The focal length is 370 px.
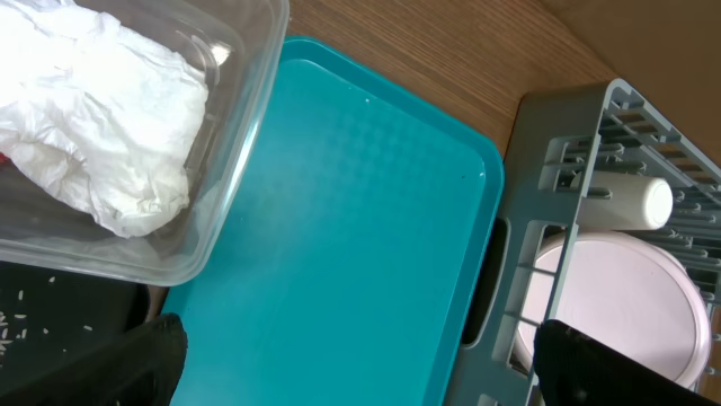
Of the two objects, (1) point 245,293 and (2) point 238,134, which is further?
(1) point 245,293

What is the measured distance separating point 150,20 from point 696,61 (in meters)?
0.633

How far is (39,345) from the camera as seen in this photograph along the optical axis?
0.249 meters

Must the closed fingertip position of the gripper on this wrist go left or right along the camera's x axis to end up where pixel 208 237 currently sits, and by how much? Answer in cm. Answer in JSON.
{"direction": "left", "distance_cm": 8.2}

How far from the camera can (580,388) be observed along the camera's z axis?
7.8 cm

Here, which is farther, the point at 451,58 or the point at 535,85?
the point at 535,85

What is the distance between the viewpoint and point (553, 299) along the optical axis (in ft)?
1.149

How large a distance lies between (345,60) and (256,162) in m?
0.121

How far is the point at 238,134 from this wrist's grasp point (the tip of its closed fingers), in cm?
15.1

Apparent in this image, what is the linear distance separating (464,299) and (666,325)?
0.611 ft

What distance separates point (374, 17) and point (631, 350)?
1.352ft

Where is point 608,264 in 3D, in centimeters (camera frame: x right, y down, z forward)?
(25.2, 6.2, 37.1)

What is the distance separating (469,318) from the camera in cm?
41.8

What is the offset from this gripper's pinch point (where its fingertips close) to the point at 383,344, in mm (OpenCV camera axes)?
(23, 112, 285)

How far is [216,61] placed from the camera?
285 mm

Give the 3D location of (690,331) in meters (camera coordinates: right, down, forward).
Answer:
(0.304, 0.117, 0.335)

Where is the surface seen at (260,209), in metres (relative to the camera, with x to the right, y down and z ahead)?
(-0.087, 0.004, 0.315)

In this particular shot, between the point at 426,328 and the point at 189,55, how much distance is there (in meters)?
0.347

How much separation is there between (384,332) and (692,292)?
0.973ft

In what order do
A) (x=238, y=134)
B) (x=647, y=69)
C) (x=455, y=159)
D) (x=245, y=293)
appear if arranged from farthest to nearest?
(x=647, y=69) → (x=455, y=159) → (x=245, y=293) → (x=238, y=134)

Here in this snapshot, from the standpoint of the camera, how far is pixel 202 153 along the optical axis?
0.282m

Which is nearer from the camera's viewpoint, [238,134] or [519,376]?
[238,134]

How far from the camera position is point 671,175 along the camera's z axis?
52.9 cm

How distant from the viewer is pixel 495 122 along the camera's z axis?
1.441 feet

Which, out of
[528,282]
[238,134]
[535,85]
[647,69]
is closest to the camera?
[238,134]

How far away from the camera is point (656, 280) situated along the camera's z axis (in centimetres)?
35.0

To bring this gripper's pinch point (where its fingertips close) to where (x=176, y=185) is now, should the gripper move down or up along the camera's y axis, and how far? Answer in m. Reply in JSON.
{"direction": "up", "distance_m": 0.047}
